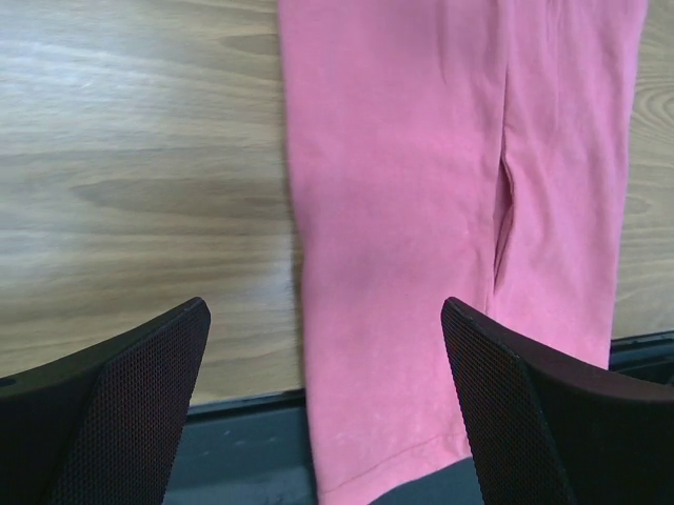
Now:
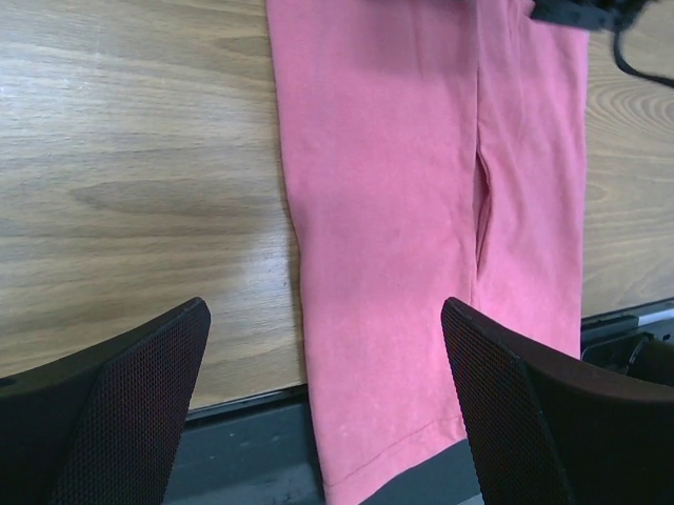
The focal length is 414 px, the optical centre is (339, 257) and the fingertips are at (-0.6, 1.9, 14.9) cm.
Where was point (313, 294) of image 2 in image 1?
[314, 299]
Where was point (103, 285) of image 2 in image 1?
[104, 280]
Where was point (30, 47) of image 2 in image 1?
[37, 46]
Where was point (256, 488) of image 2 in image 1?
[249, 487]
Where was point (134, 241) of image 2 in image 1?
[135, 239]
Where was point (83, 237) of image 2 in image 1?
[85, 233]
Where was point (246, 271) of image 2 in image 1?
[249, 273]
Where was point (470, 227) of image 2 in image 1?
[489, 239]
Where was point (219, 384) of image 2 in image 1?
[217, 382]
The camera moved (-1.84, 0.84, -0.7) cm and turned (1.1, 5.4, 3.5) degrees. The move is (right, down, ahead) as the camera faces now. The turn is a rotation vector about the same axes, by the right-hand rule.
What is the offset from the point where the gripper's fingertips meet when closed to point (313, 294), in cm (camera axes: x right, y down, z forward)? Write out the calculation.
In image 1: (314, 299)
Lens distortion: small
Without the rotation = (314, 299) rotated by (-1.1, -5.4, -3.5) degrees = (277, 310)
Disparity in x = 277 - 313 = -36 px
Pixels from centre = 277 - 339 = -62 px
Depth = (focal length * move right - pixels from centre * move ahead) / disparity = (414 * (-1.84) - (-62) * (-0.7)) / (-36) = (-761.76 - 43.4) / (-36) = -805.16 / (-36) = 22.4 cm
Right of the camera = (x - centre x) * depth / focal length = (313 - 339) * 22.4 / 414 = -1.4 cm
Down from the camera = (y - centre y) * depth / focal length = (294 - 257) * 22.4 / 414 = 2.0 cm
From the fingertips = (right, down, depth) - fingertips = (-1.4, 2.0, 22.4) - (-0.6, 1.9, 14.9) = (-0.8, 0.1, 7.5) cm
Is that point where the fingertips would close? no
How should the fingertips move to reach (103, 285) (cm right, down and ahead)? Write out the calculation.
In image 1: (104, 280)
Lens distortion: small
Without the rotation = (104, 280) rotated by (-1.1, -5.4, -3.5) degrees = (51, 306)
Disparity in x = 51 - 103 = -52 px
Pixels from centre = 51 - 339 = -288 px
Depth = (focal length * move right - pixels from centre * move ahead) / disparity = (414 * (-1.84) - (-288) * (-0.7)) / (-52) = (-761.76 - 201.6) / (-52) = -963.36 / (-52) = 18.5 cm
Right of the camera ~ -10.7 cm
Down from the camera ~ 1.3 cm
From the fingertips = (right, down, depth) - fingertips = (-10.7, 1.3, 18.5) - (-0.6, 1.9, 14.9) = (-10.1, -0.6, 3.6) cm
Is that point where the fingertips would close? no
